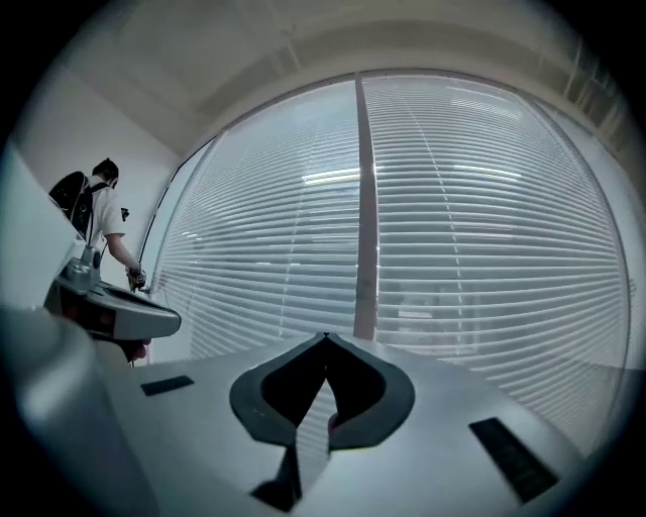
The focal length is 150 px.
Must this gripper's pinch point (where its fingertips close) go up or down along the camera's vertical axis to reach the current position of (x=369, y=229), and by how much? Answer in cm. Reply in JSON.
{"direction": "up", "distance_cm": 10.2}

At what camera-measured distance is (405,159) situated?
292 millimetres

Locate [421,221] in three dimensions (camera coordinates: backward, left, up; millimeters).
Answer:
(-243, -174, 63)

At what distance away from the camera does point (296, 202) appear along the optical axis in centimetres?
34.9

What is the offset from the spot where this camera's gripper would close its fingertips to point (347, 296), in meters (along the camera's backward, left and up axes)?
(-0.145, -0.047, -0.015)

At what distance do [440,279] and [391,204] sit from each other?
16.1cm

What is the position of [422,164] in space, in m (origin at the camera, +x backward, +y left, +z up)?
(-0.276, -0.220, 0.207)

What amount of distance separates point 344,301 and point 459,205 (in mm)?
286

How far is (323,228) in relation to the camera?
30.5 centimetres

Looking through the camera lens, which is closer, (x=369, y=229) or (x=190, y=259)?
(x=369, y=229)

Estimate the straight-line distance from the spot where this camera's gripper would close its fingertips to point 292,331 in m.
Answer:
0.19

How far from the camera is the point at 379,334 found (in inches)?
8.46

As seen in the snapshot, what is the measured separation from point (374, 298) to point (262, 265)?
0.24 metres

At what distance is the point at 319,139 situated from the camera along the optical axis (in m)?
0.40

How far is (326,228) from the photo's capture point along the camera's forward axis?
303mm

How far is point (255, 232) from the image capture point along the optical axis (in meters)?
0.36

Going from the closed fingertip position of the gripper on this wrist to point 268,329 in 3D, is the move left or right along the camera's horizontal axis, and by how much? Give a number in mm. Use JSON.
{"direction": "left", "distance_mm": 104}

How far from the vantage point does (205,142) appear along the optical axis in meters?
0.94

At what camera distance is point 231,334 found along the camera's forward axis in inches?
12.08

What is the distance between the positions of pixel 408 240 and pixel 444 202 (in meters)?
0.12

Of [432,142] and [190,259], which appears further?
[190,259]

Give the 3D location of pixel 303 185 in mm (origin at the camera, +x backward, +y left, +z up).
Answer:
(-359, 52, 178)

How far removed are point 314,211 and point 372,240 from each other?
143 millimetres

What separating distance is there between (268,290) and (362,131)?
0.49 m
